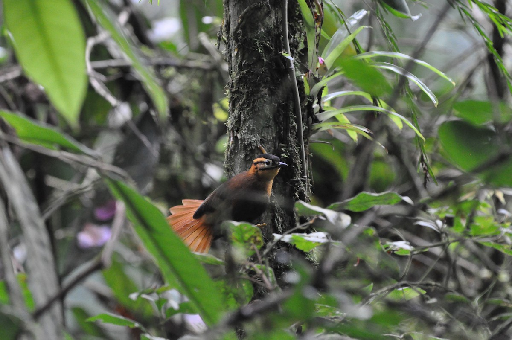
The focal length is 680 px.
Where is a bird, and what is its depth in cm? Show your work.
Position in the image: (226, 204)
Edge pixels: (179, 236), (286, 163)
Apparent size = √((286 − 179)² + (236 − 163)²) = 130 px
Physical size ≈ 17.0 cm
Depth = focal length × physical size ÷ apparent size = 680 × 17.0 ÷ 130 = 88.9 cm
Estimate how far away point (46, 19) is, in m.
0.478
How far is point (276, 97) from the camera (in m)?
0.833
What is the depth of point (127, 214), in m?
0.552
